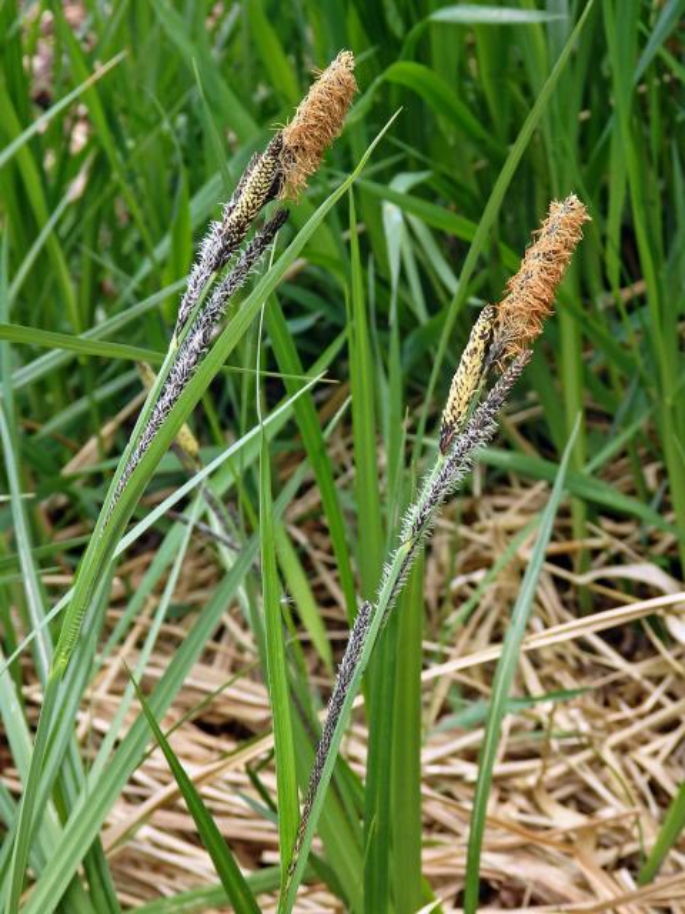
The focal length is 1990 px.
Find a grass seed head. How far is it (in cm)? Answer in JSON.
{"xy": [538, 277], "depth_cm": 36.5}
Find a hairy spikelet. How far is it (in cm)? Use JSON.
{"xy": [197, 344], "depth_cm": 38.2}
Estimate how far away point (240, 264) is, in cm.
37.8
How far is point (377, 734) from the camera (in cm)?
47.9
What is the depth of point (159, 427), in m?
0.39
